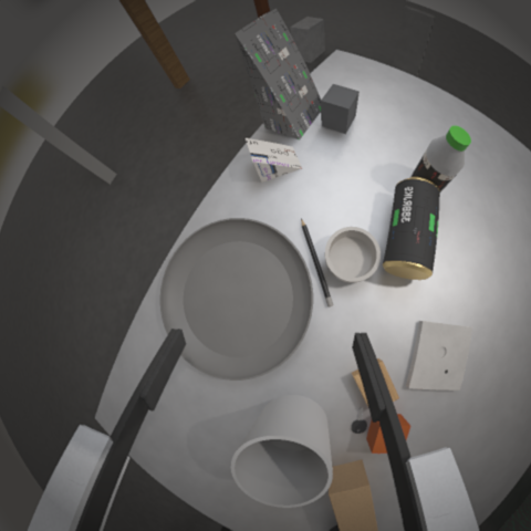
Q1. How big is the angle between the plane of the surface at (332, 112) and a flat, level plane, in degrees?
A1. 90

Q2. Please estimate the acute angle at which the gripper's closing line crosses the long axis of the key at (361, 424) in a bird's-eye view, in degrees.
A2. 87

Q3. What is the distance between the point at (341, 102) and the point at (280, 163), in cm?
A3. 14

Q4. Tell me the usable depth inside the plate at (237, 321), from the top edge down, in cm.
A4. 2

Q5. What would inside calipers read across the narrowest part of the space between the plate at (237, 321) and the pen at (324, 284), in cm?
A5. 2

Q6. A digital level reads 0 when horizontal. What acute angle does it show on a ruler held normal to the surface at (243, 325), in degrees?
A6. 90

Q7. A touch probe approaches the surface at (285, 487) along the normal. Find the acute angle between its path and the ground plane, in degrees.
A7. 1

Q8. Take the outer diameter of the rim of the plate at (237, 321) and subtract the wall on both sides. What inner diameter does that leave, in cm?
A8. 21

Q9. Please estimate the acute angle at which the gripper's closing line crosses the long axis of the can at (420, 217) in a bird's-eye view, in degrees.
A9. 74

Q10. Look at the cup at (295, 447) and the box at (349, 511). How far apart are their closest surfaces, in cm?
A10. 4

